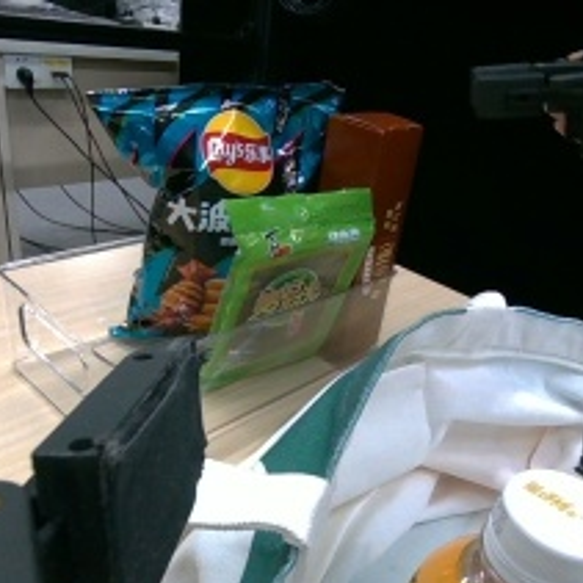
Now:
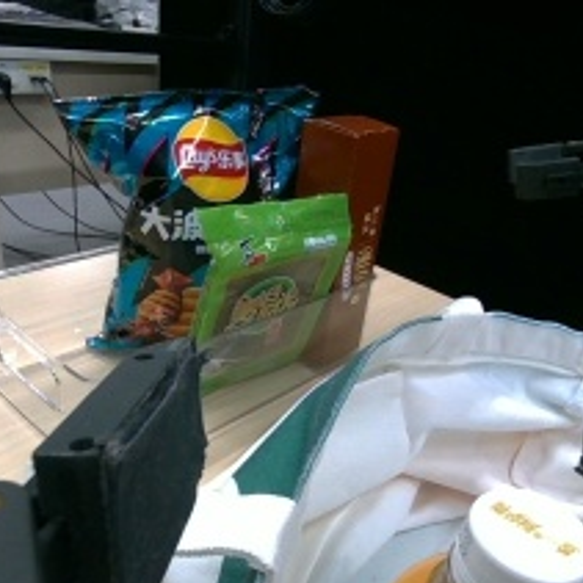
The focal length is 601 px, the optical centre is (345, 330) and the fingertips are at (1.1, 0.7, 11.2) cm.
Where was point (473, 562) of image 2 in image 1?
[508, 538]
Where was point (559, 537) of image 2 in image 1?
out of view
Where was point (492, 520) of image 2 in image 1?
[526, 498]
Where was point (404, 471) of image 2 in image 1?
[423, 463]
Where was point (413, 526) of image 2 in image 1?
[432, 517]
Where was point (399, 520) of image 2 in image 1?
[418, 512]
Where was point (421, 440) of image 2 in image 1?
[441, 432]
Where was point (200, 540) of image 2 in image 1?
[231, 516]
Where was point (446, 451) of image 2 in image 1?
[465, 445]
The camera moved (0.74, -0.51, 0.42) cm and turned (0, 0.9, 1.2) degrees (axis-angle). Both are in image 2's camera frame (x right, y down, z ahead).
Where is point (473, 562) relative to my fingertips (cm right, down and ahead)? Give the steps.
Same point in image 1: (508, 538)
Lens distortion: small
With the camera's turn undone = (508, 538) rotated by (0, -0.9, -1.2) degrees = (502, 534)
Disparity in x = 502 - 473 = 29 px
Pixels from centre = 502 - 345 = 157 px
Depth = (focal length * move right - pixels from centre * move ahead) / disparity = (601 * 0.74 - 157 * 0.42) / 29 = (444.74 - 65.94) / 29 = 378.8 / 29 = 13.1 cm
Right of the camera = (x - centre x) * depth / focal length = (473 - 345) * 13.1 / 601 = 2.8 cm
Down from the camera = (y - centre y) * depth / focal length = (562 - 330) * 13.1 / 601 = 5.1 cm
Offset = (right, down, depth) - fingertips = (2.8, 5.1, 13.1) - (1.1, 0.7, 11.2) = (1.7, 4.4, 1.9) cm
Between the fingers? no
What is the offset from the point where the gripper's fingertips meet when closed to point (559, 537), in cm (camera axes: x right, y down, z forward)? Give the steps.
Same point in image 1: out of view, so can't triangulate
Estimated depth ~ 13.9 cm
Right of the camera = (x - centre x) * depth / focal length = (559 - 345) * 13.9 / 601 = 4.9 cm
Down from the camera = (y - centre y) * depth / focal length = (537 - 330) * 13.9 / 601 = 4.8 cm
Offset = (right, down, depth) - fingertips = (4.9, 4.8, 13.9) - (1.1, 0.7, 11.2) = (3.8, 4.1, 2.7) cm
Between the fingers? no
